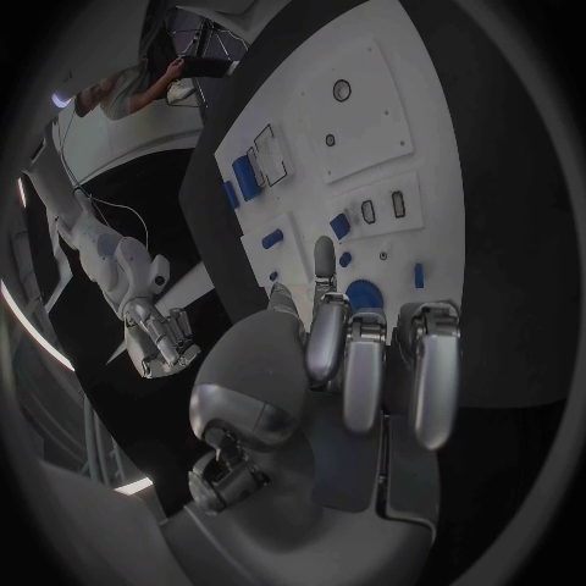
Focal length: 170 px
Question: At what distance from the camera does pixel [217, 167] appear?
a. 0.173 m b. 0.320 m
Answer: b.

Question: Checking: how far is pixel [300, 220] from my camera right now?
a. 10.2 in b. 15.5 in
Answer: a.

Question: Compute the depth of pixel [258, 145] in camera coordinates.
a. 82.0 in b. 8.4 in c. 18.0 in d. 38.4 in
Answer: b.

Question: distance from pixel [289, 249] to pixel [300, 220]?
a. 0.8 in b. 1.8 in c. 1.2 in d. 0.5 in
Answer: b.

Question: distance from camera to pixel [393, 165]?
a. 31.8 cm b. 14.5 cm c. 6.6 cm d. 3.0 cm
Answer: b.

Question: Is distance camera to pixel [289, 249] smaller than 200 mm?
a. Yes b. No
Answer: b.

